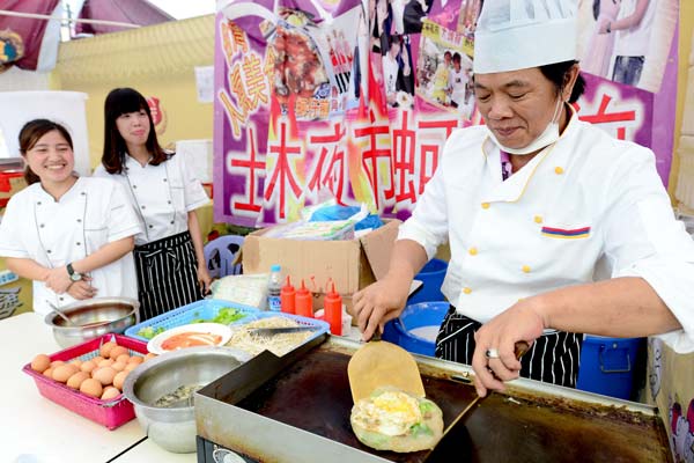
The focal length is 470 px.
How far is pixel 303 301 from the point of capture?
6.72ft

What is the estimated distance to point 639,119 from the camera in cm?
227

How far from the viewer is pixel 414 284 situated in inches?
102

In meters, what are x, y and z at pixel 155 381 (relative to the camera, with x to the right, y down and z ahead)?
(-0.58, 0.45, 1.41)

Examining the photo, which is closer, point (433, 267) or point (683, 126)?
point (683, 126)

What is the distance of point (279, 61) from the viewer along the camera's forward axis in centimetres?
318

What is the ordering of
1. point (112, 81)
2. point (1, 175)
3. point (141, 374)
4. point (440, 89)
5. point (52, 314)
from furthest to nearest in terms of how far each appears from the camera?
point (112, 81) → point (1, 175) → point (440, 89) → point (52, 314) → point (141, 374)

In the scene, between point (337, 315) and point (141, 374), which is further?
point (337, 315)

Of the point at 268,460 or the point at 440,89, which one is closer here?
the point at 268,460

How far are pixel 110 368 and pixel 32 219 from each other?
56.4 inches

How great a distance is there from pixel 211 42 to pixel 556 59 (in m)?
4.25

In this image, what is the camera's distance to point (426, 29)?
2.73 m

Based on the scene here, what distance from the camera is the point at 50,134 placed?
2.39 m

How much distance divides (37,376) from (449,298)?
4.47 feet

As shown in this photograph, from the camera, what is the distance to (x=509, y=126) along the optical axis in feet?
3.98

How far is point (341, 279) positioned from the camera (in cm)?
229

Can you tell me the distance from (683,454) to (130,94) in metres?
3.13

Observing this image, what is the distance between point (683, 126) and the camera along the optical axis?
221 centimetres

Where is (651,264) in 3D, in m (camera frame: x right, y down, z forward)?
(0.61, 0.07, 0.93)

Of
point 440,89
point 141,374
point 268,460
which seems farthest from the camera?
point 440,89

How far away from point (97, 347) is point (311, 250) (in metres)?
1.01

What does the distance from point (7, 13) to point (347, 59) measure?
4.20m

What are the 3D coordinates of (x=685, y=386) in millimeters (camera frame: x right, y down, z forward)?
(1131, 516, 1560)
